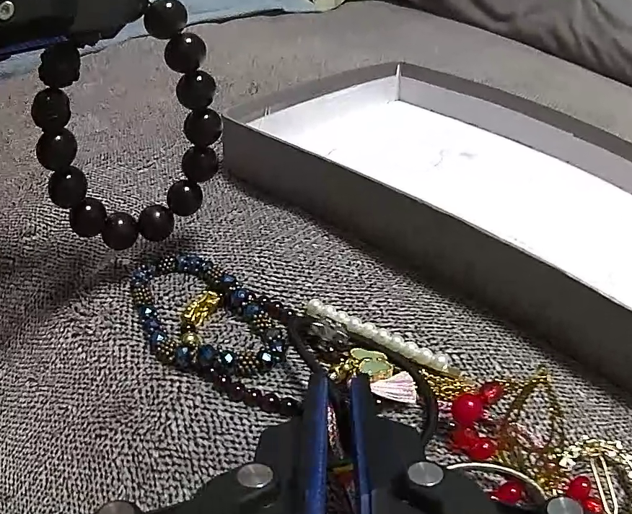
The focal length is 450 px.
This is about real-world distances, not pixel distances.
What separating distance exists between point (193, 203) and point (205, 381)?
63 mm

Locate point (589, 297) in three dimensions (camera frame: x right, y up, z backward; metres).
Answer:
(0.097, -0.013, -0.137)

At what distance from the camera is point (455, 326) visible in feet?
0.54

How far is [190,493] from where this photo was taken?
110 mm

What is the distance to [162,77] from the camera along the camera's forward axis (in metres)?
0.40

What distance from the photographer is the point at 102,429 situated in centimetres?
12.4

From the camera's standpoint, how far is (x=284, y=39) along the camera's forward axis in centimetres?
54.5

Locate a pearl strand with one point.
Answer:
(376, 333)

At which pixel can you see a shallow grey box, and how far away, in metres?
(492, 170), 0.273 metres

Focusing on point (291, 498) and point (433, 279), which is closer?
point (291, 498)

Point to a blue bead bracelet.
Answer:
(211,329)

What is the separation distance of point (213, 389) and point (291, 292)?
0.176 feet

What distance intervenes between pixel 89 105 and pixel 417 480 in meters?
0.39

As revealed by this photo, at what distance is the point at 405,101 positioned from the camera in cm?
36.1

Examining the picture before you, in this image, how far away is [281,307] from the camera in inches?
6.49

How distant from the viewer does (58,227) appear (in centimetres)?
19.8

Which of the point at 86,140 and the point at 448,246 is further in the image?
the point at 86,140

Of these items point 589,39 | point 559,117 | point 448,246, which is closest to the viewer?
point 448,246

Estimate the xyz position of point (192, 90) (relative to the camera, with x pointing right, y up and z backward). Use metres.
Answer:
(-0.042, 0.056, -0.139)

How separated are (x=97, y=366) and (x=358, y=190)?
0.13 metres
